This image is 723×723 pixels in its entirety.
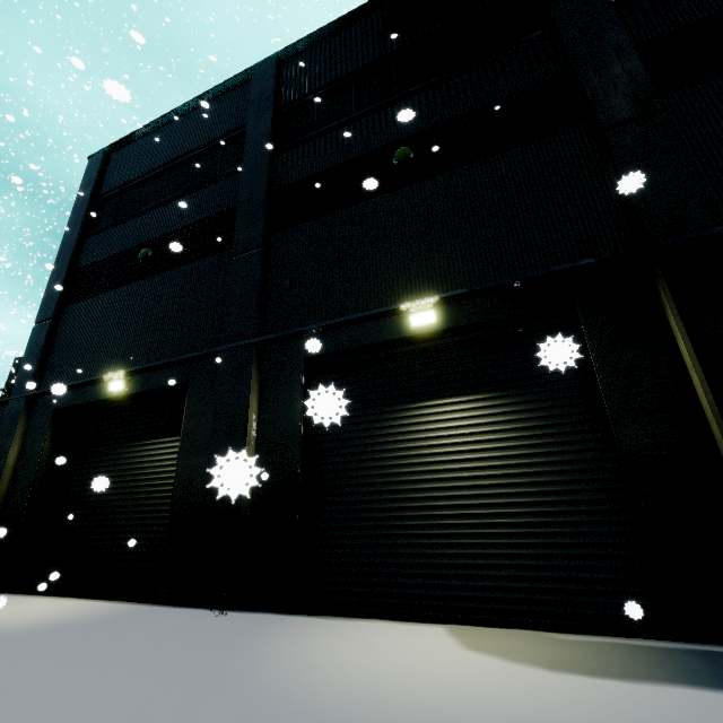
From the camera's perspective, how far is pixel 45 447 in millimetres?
9750

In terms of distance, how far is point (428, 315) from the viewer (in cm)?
640

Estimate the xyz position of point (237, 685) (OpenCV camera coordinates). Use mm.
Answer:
(-1146, 2997, 3348)

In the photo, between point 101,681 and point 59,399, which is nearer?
point 101,681

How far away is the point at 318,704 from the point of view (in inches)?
117

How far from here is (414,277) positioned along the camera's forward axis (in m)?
6.99

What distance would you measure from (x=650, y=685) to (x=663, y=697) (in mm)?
210

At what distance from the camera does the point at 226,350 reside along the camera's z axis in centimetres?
798

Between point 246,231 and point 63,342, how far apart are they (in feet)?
23.2

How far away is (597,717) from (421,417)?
412 centimetres

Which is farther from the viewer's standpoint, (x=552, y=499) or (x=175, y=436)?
(x=175, y=436)

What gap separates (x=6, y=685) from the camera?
11.7 feet

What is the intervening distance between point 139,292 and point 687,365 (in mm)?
12264

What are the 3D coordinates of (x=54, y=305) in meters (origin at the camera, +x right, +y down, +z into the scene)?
(-9.84, -1.79, 11.60)

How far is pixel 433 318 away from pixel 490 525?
11.3 ft

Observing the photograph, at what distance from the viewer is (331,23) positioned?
35.2ft

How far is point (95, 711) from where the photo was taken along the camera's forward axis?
3010 mm

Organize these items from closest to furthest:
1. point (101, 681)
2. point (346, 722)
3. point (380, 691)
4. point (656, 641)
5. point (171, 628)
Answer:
point (346, 722)
point (380, 691)
point (101, 681)
point (656, 641)
point (171, 628)

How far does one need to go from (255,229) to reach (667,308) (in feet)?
27.3

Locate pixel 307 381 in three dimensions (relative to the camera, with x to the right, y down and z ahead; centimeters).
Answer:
(-109, 40, 736)

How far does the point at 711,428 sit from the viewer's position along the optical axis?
455cm

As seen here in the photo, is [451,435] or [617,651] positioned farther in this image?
[451,435]

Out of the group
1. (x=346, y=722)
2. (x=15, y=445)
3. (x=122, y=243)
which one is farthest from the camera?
(x=122, y=243)
